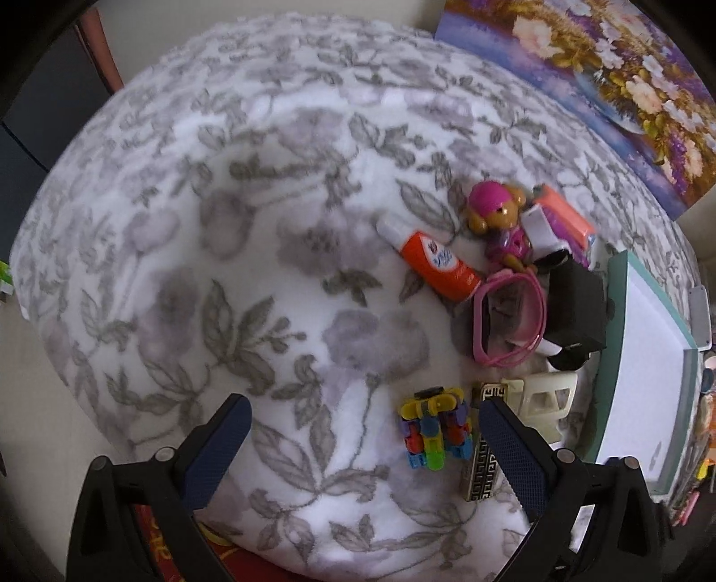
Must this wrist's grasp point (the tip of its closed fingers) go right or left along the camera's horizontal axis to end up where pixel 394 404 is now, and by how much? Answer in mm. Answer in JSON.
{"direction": "right", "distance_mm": 19}

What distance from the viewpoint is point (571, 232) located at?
0.559 feet

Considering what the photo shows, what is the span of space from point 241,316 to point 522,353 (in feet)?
0.606

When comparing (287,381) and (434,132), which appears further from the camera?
(434,132)

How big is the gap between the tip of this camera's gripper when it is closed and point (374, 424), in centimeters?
4.0

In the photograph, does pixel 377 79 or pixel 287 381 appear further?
pixel 377 79

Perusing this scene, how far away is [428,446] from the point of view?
12.7 cm

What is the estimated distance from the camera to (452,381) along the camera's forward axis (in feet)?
0.541

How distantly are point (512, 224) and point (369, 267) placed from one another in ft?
0.348

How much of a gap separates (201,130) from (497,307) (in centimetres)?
30.6

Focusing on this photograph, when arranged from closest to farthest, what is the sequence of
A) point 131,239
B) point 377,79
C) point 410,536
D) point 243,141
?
point 410,536 < point 131,239 < point 243,141 < point 377,79

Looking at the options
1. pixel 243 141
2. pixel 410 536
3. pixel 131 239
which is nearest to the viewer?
pixel 410 536

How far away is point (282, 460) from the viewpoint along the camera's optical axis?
0.480 feet

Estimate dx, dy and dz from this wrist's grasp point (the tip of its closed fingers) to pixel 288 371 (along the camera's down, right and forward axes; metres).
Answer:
(-0.001, -0.044, 0.028)

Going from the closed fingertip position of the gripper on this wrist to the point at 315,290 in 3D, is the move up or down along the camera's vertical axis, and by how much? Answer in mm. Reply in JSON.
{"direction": "up", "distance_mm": 50}

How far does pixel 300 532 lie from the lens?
0.135 metres

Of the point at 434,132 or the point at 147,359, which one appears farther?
the point at 434,132

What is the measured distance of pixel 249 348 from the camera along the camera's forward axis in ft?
0.521

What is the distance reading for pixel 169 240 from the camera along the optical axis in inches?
6.56

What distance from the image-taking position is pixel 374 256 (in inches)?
6.96

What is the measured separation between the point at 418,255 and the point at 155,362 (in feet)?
0.627

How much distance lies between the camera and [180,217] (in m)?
0.171

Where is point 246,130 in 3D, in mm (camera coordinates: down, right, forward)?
(-166, -105, 191)

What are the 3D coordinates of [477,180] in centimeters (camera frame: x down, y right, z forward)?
(-11.4, 9.8, 19.9)

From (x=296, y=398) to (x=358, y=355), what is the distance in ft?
0.149

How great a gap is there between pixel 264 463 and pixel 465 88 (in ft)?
1.374

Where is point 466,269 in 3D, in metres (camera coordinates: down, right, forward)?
(-0.028, 0.065, 0.160)
